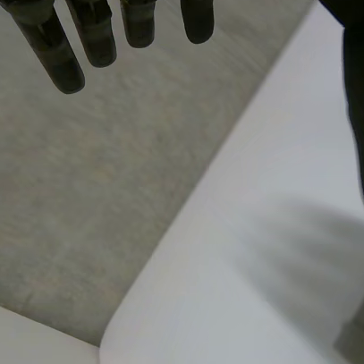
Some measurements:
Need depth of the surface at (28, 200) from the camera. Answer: 56.8 cm.
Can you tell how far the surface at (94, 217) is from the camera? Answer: 59.5 cm.
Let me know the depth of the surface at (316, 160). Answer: 37.3 cm.
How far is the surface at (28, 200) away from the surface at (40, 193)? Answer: 2.1 cm.
